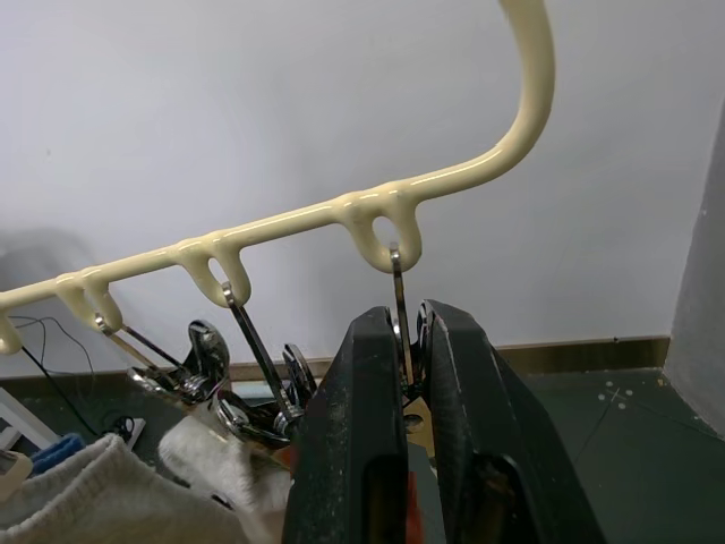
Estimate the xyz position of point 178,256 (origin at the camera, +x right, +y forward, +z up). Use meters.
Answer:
(-0.056, 0.133, 0.004)

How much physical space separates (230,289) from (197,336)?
1.87 inches

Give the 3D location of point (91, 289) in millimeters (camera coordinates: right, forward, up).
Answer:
(-91, 145, -6)

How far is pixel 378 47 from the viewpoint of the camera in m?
0.709

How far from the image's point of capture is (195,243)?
5.15 inches

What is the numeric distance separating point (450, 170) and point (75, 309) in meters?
0.134

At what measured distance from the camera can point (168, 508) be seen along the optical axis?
0.667ft

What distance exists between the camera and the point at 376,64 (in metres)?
0.725

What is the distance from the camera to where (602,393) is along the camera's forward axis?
1.027 meters

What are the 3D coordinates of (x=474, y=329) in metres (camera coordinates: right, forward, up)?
(0.021, 0.083, -0.011)

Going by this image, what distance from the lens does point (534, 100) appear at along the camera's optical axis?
96 mm

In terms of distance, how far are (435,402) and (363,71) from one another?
2.430 feet

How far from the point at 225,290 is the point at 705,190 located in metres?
0.903

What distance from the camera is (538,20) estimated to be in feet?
0.278

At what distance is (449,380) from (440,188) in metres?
0.056

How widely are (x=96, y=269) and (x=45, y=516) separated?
0.102 meters

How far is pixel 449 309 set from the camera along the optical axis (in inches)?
3.64

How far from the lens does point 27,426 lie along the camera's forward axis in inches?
39.32
